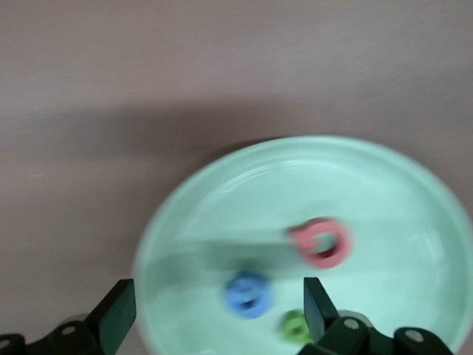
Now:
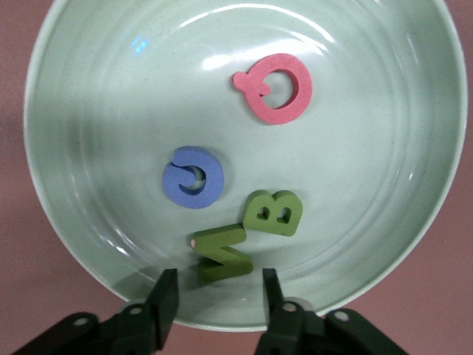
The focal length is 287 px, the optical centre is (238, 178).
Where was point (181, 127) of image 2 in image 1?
[244, 258]
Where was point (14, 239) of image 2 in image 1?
hidden
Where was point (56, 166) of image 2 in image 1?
[153, 283]
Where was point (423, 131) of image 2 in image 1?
[441, 292]
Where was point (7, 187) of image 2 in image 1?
[109, 278]
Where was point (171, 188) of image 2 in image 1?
[230, 302]
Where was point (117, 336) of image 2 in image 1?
on the gripper
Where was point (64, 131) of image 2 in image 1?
[162, 258]
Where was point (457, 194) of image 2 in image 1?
[472, 338]
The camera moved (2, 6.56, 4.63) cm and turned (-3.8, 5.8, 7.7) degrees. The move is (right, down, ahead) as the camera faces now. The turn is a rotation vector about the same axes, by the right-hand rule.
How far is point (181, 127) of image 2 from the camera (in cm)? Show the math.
Same point in image 1: (244, 258)
Lens distortion: small
Without the rotation = (244, 258) rotated by (3.8, -5.8, -7.7) degrees = (224, 238)
Shift in y = 238 − 127 = 111 px
Pixels from centre = 238 − 178 = 60 px
Depth = (focal length × move down − pixels from centre × move ahead) / shift = (287 × 6.56 − 60 × 4.63) / 111 = (1882.72 − 277.8) / 111 = 1604.92 / 111 = 14.5 cm
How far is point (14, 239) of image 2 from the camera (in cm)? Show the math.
Same point in image 1: hidden, so can't triangulate
Estimated depth ≈ 15.8 cm
